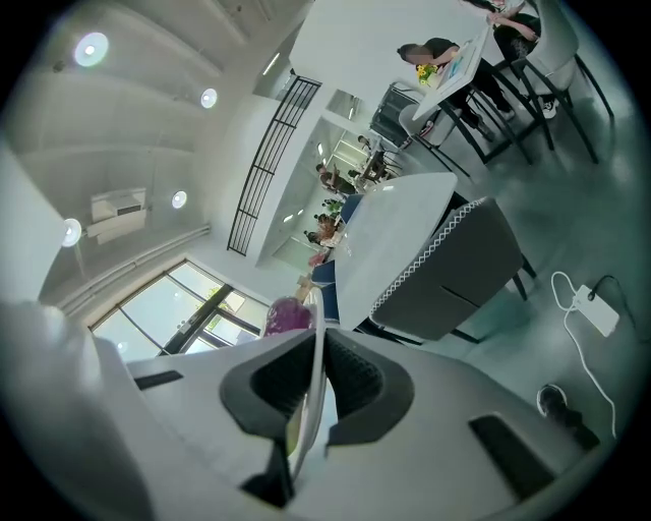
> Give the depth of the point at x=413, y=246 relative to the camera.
1.3 feet
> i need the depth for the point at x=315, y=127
11.9 feet
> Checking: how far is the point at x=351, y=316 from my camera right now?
1.7 feet
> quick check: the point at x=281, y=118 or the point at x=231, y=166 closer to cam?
the point at x=281, y=118
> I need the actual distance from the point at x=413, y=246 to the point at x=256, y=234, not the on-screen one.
17.2 feet
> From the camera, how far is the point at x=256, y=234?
16.2 feet
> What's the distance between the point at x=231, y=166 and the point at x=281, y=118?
7.1 feet
